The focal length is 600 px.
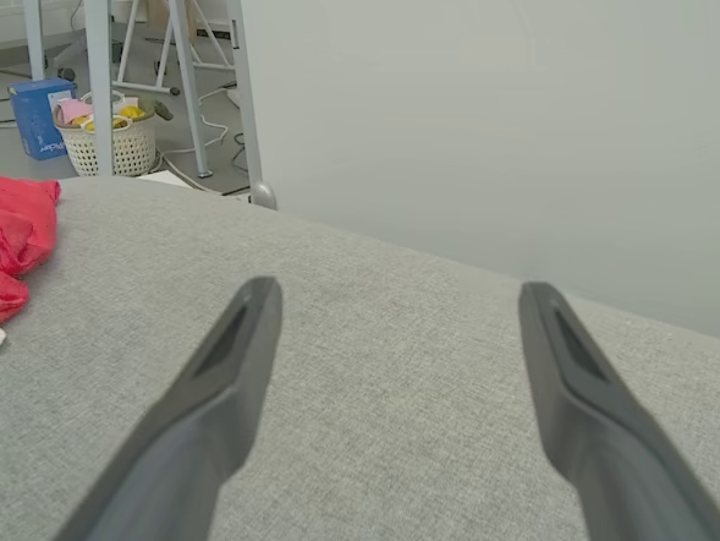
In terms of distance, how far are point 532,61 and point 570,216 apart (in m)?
0.143

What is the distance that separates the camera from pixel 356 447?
242mm

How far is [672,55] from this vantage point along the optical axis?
43.7 cm

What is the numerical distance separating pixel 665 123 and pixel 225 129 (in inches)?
62.20

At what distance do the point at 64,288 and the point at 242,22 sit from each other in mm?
474

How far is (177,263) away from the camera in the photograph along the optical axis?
38.4cm

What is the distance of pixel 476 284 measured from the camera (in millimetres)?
369

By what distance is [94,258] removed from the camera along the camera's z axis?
39.5 cm

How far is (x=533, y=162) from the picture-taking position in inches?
21.52

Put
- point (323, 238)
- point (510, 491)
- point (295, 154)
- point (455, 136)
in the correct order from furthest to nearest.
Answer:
point (295, 154)
point (455, 136)
point (323, 238)
point (510, 491)

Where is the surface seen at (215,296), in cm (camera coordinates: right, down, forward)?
(-8.2, 1.5, 34.5)

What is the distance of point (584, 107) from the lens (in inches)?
19.55

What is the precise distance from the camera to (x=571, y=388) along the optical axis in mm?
82

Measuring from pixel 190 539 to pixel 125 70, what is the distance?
8.373 feet

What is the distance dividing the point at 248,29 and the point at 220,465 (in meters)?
0.718

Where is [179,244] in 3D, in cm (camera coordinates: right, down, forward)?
(-12.3, -1.8, 41.3)

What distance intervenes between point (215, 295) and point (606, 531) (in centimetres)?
29.9

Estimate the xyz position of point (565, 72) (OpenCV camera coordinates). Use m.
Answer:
(0.174, -0.167, 0.495)

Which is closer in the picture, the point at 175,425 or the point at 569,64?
the point at 175,425

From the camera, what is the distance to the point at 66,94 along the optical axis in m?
1.639

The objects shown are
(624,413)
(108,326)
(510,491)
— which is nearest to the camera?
(624,413)

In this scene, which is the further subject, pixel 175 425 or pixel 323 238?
pixel 323 238

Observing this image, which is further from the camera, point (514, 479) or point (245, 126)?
point (245, 126)
